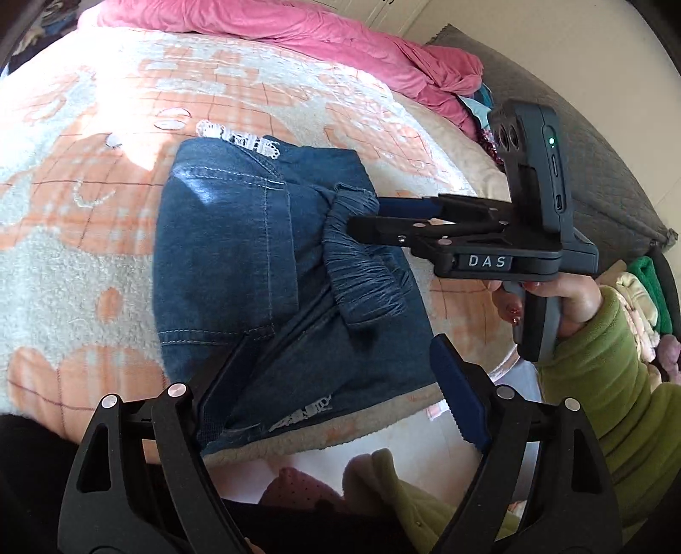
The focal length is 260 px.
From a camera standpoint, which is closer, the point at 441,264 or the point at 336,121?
the point at 441,264

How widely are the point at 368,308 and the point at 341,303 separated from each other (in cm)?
1.7

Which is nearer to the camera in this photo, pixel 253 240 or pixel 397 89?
pixel 253 240

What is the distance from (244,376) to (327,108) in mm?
406

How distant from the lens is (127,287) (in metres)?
0.12

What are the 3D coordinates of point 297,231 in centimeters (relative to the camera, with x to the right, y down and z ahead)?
(-2.5, -2.3, 15.1)

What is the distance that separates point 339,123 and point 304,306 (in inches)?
12.59

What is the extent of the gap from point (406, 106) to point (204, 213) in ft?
2.45

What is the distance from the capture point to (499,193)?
0.59 metres

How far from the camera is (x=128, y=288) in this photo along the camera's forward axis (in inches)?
4.61

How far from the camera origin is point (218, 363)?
0.273 feet

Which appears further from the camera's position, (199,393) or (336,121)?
(336,121)

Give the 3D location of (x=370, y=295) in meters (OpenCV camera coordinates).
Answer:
(0.018, 0.015, 0.155)

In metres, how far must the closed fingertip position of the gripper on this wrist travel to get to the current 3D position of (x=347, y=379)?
0.03

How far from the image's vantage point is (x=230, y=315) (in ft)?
0.36

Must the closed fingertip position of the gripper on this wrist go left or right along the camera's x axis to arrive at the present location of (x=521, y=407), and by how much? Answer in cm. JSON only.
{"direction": "right", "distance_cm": 5.5}

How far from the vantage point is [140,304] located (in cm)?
11.8

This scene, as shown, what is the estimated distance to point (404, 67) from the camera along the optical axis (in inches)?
28.59

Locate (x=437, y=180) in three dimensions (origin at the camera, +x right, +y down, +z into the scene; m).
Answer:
(0.160, -0.150, 0.393)

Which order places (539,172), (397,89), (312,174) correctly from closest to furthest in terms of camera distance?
(539,172)
(312,174)
(397,89)

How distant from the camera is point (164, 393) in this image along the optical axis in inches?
2.50

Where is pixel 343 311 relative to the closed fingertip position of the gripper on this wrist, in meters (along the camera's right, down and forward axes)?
(0.002, -0.012, 0.017)

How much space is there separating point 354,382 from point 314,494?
12.16 inches

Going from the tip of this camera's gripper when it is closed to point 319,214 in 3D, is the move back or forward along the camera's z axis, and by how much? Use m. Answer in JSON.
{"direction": "forward", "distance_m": 0.038}

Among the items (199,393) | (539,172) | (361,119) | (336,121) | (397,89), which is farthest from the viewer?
(397,89)

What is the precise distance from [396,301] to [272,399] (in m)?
0.10

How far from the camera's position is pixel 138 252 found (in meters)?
0.13
